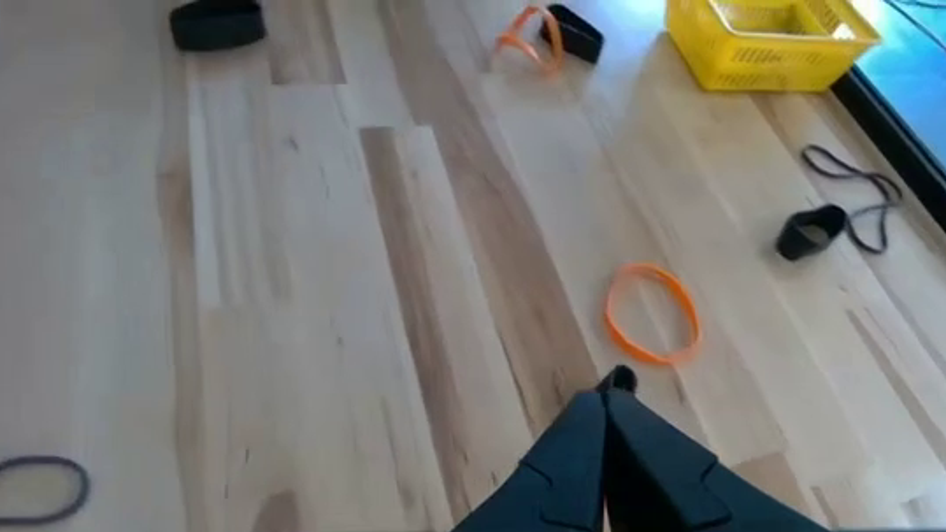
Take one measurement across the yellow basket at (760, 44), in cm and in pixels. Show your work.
Physical size ~ 15.0 cm
Edges: (678, 45), (871, 45)
Size in the image = 871 - 678 = 193 px
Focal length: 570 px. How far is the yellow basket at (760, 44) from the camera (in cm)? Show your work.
Depth = focal length * physical size / size in the image = 570 * 15.0 / 193 = 44.3 cm
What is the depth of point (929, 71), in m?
2.51
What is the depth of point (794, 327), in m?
0.34
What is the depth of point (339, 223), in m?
0.30
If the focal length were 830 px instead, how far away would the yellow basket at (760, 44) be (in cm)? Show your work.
Depth = focal length * physical size / size in the image = 830 * 15.0 / 193 = 64.5 cm
